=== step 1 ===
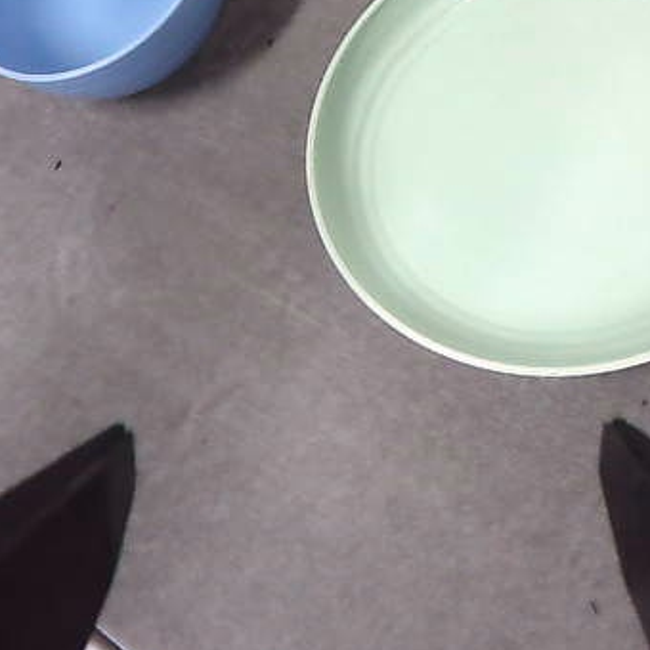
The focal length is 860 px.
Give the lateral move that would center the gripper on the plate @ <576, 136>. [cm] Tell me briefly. Something like 8.6 cm to the right.
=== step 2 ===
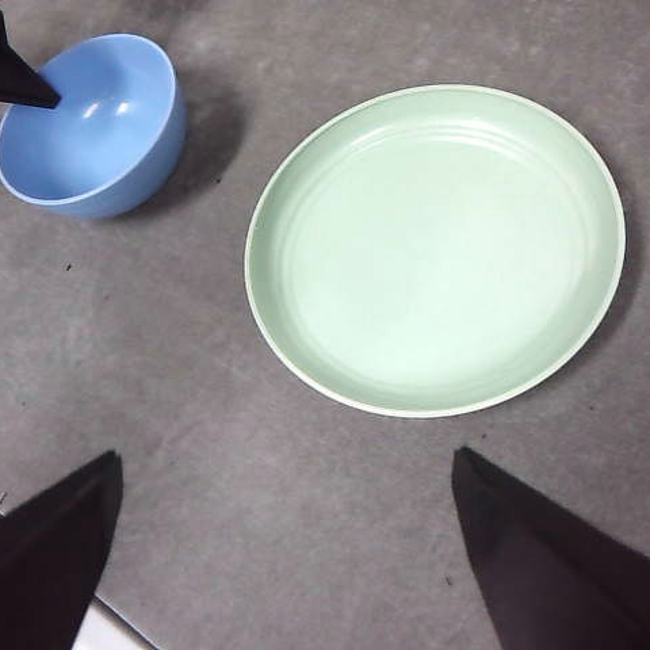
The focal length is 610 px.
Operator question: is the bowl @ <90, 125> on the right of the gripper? no
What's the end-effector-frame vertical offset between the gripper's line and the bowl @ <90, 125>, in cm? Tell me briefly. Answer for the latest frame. 4.4 cm up relative to the gripper axis.
